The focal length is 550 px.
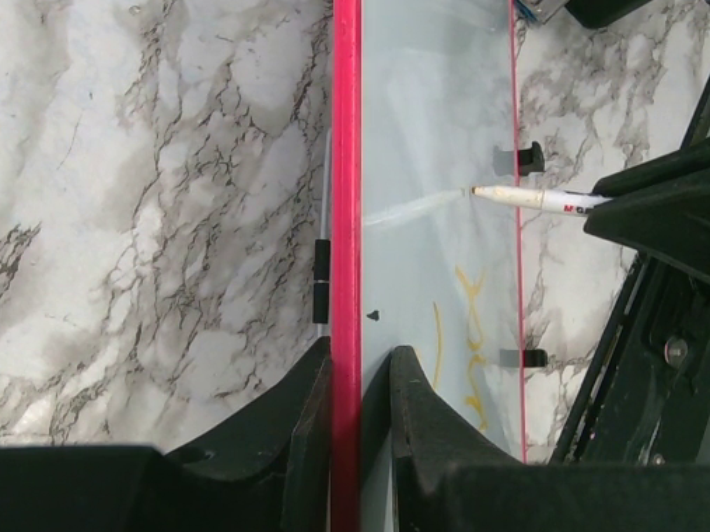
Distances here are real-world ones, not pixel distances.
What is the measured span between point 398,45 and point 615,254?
1.229 ft

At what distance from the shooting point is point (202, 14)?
35.1cm

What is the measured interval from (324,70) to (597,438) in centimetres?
35.7

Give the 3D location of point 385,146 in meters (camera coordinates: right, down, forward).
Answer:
(0.009, -0.033, 0.152)

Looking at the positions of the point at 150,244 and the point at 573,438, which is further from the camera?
the point at 573,438

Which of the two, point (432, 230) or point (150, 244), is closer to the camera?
point (432, 230)

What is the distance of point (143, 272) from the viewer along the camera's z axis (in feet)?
1.046

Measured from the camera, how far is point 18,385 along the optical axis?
28.8 cm

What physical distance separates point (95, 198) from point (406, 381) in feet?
0.862

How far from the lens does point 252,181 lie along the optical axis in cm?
35.1

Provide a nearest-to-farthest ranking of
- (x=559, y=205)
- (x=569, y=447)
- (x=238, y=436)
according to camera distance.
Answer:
(x=238, y=436) < (x=559, y=205) < (x=569, y=447)

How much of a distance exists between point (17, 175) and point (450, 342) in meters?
0.250

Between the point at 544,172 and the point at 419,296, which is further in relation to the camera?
the point at 544,172

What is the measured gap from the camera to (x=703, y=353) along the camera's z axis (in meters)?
0.486

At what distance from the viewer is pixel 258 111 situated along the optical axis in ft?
1.174

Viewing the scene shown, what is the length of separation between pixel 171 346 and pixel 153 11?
0.200 metres

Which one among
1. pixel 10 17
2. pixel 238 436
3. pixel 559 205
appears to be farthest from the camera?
pixel 10 17

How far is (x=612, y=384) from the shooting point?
44.6 centimetres

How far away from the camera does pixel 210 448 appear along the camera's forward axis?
7.7cm

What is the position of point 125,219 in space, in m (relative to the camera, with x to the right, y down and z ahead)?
(-0.130, -0.026, 0.319)

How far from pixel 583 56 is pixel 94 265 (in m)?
0.427

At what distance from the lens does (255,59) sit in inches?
14.22

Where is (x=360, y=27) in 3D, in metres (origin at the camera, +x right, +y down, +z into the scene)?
(0.001, -0.057, 0.134)
